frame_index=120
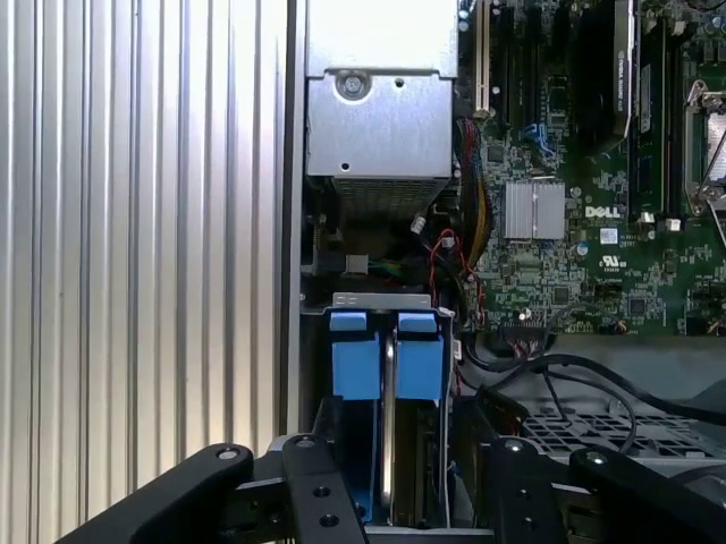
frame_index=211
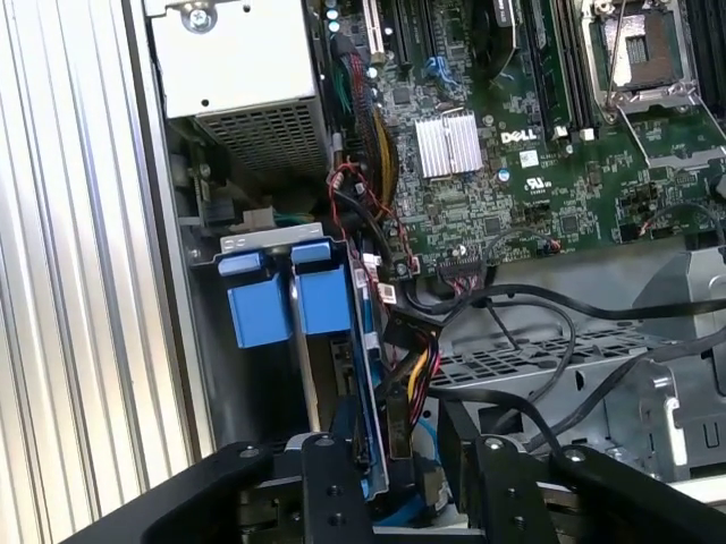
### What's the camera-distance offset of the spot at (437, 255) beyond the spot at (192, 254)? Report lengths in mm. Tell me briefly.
139 mm, approximately.

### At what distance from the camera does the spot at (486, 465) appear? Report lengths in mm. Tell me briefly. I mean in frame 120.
112 mm.

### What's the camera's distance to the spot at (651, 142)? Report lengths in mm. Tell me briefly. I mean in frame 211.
The spot at (651, 142) sits about 338 mm away.

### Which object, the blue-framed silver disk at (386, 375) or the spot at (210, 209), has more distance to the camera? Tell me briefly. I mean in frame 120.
The spot at (210, 209) sits farther back.

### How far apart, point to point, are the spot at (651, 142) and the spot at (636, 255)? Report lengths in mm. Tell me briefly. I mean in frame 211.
Best guess: 87 mm.

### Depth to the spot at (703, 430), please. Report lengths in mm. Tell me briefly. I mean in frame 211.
The depth is 253 mm.

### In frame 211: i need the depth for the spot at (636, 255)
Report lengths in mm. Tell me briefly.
Roughly 348 mm from the viewpoint.

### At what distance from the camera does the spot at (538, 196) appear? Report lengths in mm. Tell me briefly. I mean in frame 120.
It's roughly 330 mm from the lens.

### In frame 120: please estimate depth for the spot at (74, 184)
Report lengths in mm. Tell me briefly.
I'd say 356 mm.

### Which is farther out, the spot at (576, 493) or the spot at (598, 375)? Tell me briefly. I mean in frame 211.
That's the spot at (598, 375).

